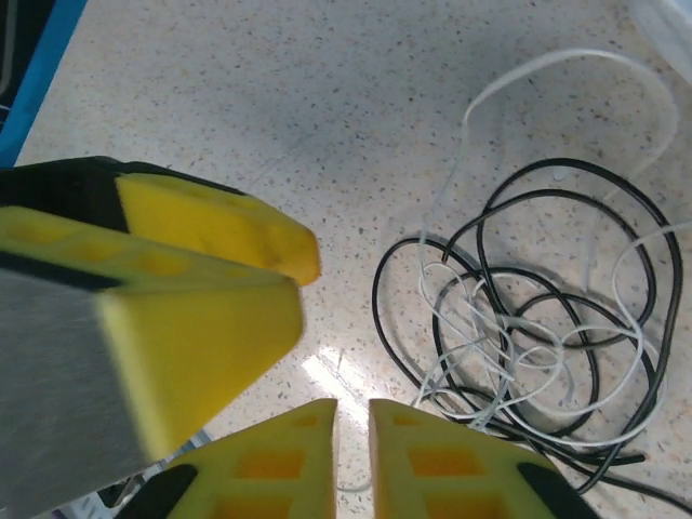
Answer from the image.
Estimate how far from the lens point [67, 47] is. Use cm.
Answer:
I'd say 41.7 centimeters.
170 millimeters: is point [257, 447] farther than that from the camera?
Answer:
no
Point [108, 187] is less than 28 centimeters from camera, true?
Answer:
yes
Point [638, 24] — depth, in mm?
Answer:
200 millimeters, roughly.
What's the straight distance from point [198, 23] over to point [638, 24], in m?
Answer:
Somewhere around 0.306 meters.
